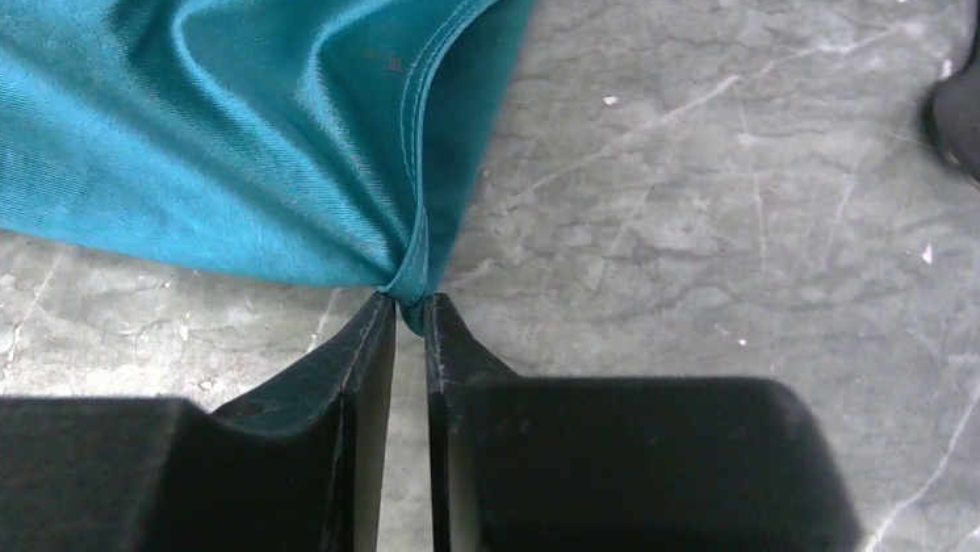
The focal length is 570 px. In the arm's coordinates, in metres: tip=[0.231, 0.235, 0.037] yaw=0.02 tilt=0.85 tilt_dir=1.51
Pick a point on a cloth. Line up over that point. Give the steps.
Cloth: pixel (196, 95)
Spot straight below the gripper: (407, 291)
Gap right in the picture ≈ -0.061 m
Gap up in the picture ≈ 0.058 m
Picture right, in the arm's axes = (cos(yaw), sin(yaw)) = (cos(0.02), sin(0.02)) = (1.000, 0.020)
Picture up, in the arm's axes = (-sin(yaw), cos(yaw)) = (-0.020, 1.000)
Move = gap right × picture right + gap up × picture up = -0.061 × (1.000, 0.020) + 0.058 × (-0.020, 1.000) = (-0.062, 0.057) m
New position = tip + move = (0.231, 0.235) + (-0.062, 0.057) = (0.169, 0.292) m
Distance to move = √((-0.062)² + 0.057²) = 0.084 m
Lined up before moving (within 0.02 m)? 0.084 ≥ 0.02, so no
